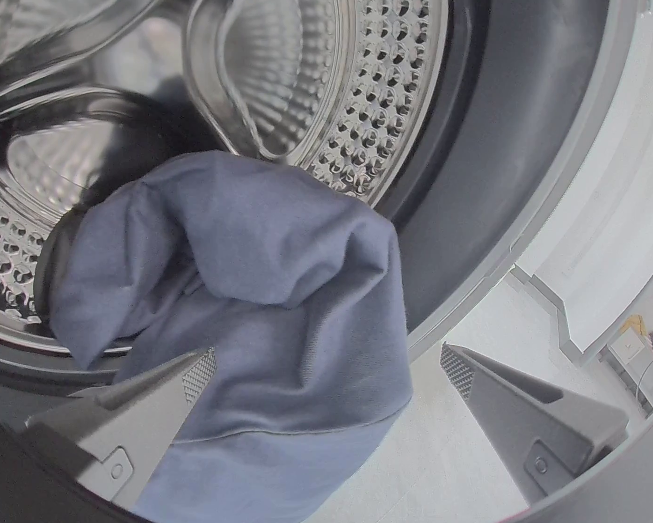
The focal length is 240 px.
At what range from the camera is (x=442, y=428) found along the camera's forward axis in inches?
20.56

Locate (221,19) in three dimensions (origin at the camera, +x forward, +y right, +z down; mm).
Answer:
(154, -105, -232)

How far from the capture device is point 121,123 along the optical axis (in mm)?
177

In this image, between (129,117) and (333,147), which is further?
(333,147)

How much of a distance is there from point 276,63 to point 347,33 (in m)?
0.107

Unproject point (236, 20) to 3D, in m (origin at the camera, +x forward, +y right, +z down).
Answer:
(0.171, -0.096, -0.250)

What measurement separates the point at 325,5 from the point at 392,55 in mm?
119

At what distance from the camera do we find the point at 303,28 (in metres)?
0.227

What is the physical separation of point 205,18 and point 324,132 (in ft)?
0.722

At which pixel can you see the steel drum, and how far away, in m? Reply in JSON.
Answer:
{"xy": [155, 36], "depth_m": 0.131}

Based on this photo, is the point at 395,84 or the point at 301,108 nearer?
the point at 395,84

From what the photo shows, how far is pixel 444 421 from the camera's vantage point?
0.541 meters

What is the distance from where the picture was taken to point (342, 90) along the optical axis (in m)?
0.292

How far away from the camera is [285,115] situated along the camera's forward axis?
0.308 meters

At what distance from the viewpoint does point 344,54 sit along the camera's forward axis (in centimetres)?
25.9

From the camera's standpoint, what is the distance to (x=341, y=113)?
305 millimetres

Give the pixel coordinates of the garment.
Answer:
[267, 290]

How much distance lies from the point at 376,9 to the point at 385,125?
14.9cm

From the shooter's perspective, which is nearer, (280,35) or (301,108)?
(280,35)
